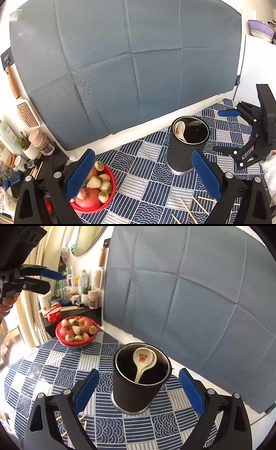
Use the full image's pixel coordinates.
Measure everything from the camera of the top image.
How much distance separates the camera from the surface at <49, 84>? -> 29.6 centimetres
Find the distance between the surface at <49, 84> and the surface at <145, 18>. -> 36.5 centimetres
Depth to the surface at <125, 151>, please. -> 43.7 centimetres
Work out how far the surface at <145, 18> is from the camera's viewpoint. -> 29.6 centimetres
